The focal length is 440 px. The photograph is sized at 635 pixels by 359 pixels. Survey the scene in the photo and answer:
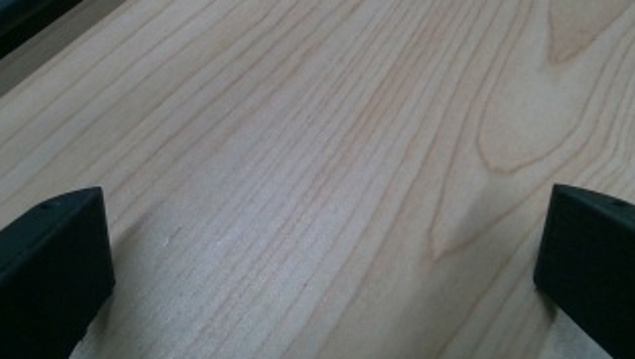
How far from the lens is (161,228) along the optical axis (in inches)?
5.29

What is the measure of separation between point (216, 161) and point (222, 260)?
0.035 m

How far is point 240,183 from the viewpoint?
14.4 cm

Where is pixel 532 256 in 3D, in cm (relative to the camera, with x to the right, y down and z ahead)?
(6.5, 2.4, 14.1)

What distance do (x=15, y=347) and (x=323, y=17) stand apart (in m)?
0.156

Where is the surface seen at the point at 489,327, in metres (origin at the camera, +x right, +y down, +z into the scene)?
(0.049, 0.042, 0.130)

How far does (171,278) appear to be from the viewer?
128 mm

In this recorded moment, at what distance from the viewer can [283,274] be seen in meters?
0.132

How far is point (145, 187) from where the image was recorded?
0.140 meters

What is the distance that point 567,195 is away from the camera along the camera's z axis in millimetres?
94

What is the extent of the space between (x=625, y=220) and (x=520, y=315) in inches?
2.36

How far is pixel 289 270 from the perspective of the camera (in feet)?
0.434

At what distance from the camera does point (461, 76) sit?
171 millimetres

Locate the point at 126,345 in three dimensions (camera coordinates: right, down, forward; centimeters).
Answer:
(-5.4, 4.7, 11.9)

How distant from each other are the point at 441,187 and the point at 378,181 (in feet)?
0.068

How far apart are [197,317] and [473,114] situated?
0.382 feet

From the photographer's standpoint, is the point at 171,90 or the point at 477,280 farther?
the point at 171,90

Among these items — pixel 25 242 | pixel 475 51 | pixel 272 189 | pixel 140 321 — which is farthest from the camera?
pixel 475 51

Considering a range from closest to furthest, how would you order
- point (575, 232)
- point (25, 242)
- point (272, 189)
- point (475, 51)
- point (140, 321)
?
point (25, 242)
point (575, 232)
point (140, 321)
point (272, 189)
point (475, 51)

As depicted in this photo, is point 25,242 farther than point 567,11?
No

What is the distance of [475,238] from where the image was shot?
0.467ft

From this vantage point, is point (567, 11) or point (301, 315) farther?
point (567, 11)

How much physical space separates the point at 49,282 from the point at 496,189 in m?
0.131
